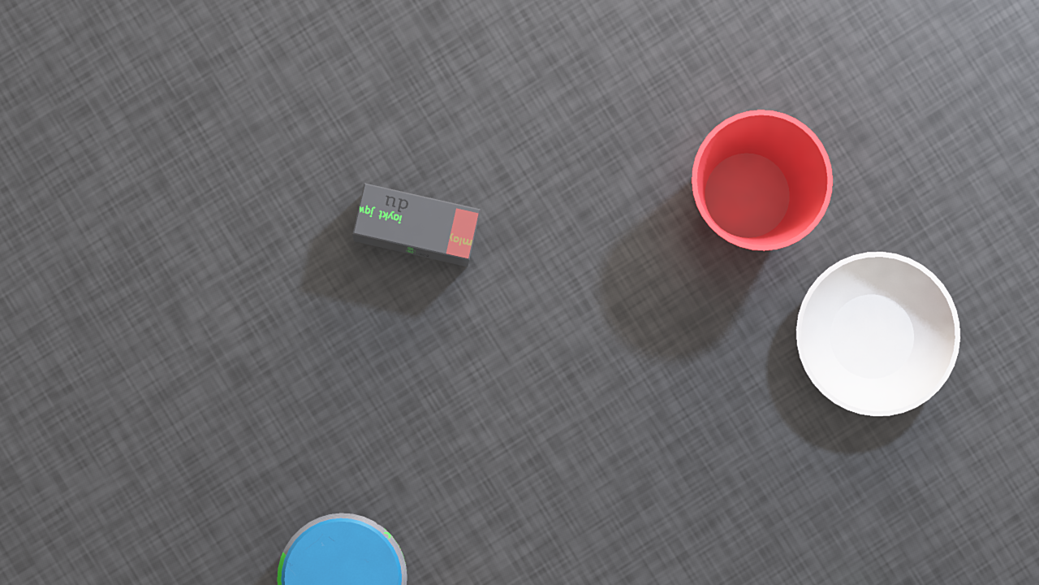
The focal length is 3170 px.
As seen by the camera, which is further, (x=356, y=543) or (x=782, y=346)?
(x=782, y=346)

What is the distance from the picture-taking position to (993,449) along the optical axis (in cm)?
198.3

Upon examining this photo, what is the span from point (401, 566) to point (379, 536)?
0.091 feet

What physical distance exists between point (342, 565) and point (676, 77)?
1.264 ft

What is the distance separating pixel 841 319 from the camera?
1.982 m

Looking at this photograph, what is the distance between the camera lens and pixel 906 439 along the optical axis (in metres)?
1.981

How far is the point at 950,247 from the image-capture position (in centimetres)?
199.2

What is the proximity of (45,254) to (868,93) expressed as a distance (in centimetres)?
52.6

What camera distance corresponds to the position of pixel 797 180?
1966mm

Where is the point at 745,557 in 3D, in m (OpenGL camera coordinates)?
(0.141, -0.165, -1.972)

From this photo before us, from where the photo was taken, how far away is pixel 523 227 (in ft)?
6.506

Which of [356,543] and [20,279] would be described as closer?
[356,543]

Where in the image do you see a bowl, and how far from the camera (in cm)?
(878,334), 198.2 cm

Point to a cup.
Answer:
(762,179)

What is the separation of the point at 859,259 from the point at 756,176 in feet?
0.279

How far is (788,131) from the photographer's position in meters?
1.922

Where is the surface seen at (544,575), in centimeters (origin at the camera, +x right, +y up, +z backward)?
(1.5, -17.6, -196.6)

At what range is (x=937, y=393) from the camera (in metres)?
1.984
